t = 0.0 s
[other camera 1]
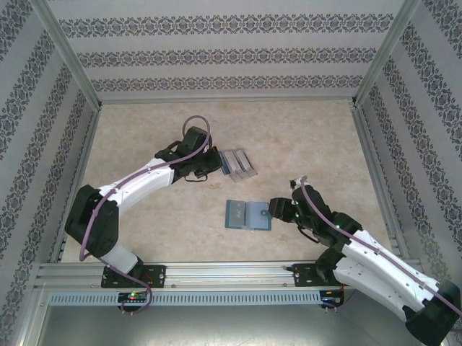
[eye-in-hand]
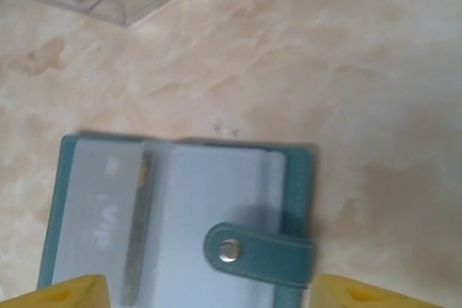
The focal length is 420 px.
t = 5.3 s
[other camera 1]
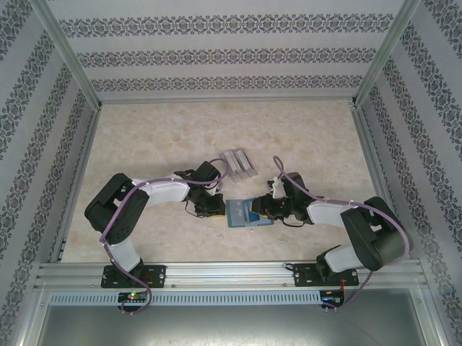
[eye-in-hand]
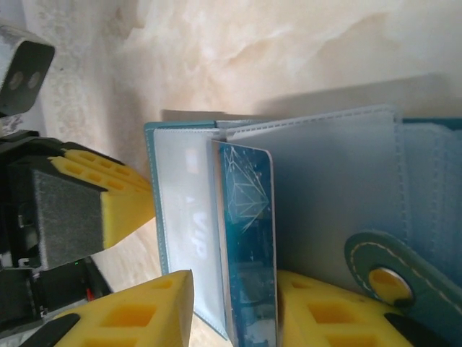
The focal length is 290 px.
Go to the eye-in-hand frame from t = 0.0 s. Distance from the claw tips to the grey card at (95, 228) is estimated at 16.3 cm.
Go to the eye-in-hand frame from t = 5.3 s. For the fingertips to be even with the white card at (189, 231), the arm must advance 4.4 cm.
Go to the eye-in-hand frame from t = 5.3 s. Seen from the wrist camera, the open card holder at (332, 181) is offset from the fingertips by 2.7 cm to the right.
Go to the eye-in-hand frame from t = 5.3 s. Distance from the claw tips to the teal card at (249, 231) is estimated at 2.3 cm.
